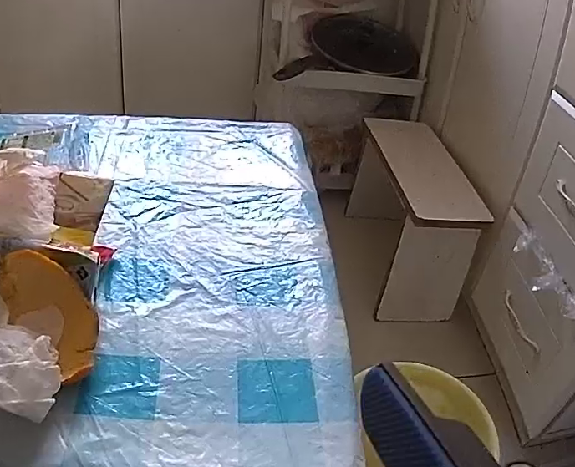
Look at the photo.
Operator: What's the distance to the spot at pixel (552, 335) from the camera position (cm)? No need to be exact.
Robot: 73
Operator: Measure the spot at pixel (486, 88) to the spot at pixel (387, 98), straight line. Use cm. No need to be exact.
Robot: 34
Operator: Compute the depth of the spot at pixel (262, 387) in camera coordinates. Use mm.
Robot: 354
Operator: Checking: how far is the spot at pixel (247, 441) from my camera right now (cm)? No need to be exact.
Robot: 32
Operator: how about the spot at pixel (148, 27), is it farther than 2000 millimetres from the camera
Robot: No
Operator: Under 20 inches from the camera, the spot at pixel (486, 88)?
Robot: No
